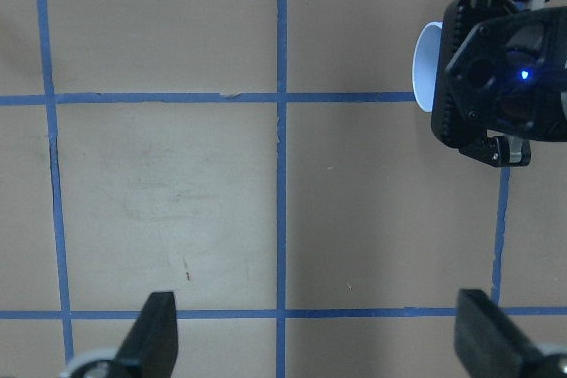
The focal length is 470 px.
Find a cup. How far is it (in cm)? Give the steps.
Pixel: (424, 63)
Edges: (419, 107), (430, 22)
Size in pixels = √((430 − 419)² + (107 − 22)²) = 86 px
True size ≈ 7.8 cm
Distance from the camera = focal length × true size / size in pixels = 470 × 7.8 / 86 = 42.6 cm
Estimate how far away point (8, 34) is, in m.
0.471
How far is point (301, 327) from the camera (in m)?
0.524
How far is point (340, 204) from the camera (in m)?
0.502
